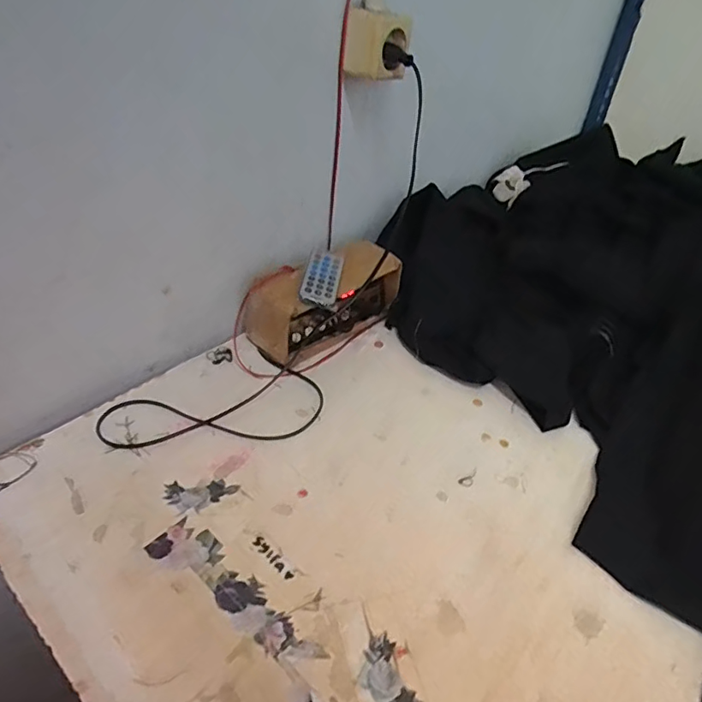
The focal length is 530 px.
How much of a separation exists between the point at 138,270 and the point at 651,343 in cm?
52.5

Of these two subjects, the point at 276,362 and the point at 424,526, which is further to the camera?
the point at 276,362

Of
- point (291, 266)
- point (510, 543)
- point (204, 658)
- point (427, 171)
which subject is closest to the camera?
point (204, 658)

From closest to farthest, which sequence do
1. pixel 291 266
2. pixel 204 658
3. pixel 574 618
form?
pixel 204 658 < pixel 574 618 < pixel 291 266

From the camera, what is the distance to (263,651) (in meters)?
0.370

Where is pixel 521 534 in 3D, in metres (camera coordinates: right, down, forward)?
(0.147, 0.158, 0.454)

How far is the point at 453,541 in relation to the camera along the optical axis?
1.457 ft

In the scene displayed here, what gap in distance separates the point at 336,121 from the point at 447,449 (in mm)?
368

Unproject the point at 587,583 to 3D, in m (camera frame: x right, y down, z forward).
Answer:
(0.190, 0.186, 0.423)

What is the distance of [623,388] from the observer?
0.558 m

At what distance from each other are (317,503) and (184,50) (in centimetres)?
35.2

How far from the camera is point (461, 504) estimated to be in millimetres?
473

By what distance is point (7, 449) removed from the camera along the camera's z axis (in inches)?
18.71

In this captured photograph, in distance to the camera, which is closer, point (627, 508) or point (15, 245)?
point (15, 245)

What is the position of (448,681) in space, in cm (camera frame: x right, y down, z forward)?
(6.6, 22.6, 36.1)

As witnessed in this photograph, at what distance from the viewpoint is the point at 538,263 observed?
24.61 inches

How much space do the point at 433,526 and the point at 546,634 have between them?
0.375ft

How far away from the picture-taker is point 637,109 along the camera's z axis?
1.045 metres

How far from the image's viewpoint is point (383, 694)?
1.162ft

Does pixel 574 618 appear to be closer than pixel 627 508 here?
Yes

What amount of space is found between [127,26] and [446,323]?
0.458 metres

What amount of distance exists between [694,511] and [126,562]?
1.501ft

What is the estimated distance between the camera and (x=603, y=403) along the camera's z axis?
0.563 metres
